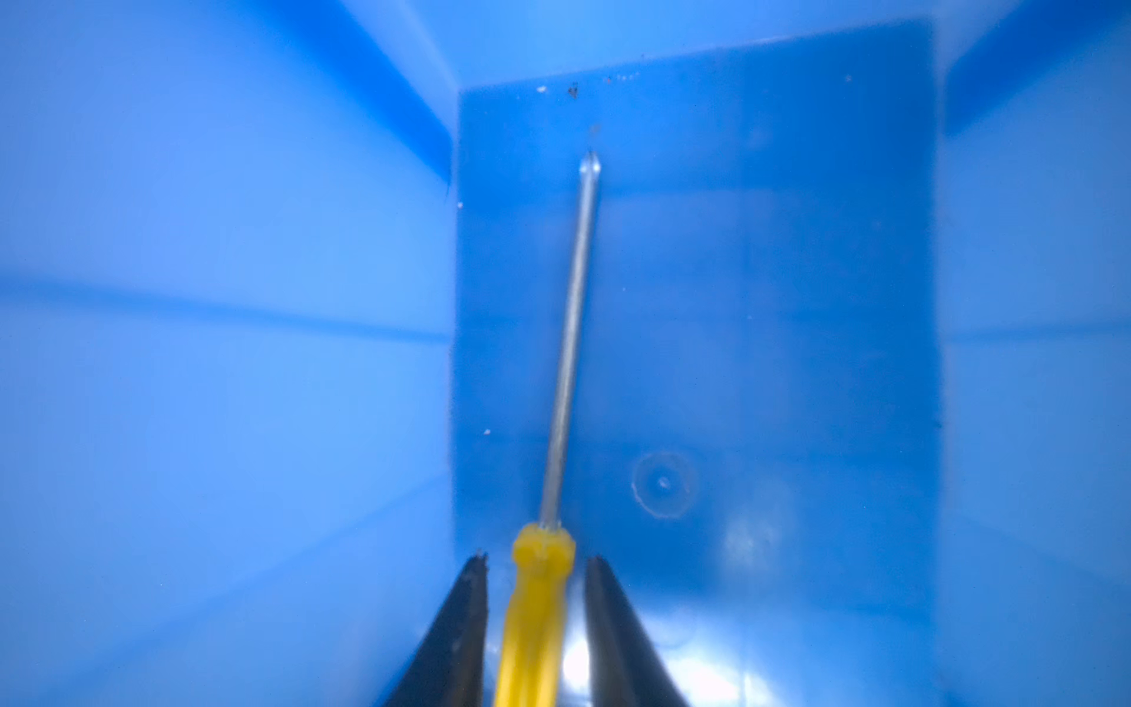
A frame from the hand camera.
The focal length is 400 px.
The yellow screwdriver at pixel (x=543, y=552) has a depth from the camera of 10.5 cm.
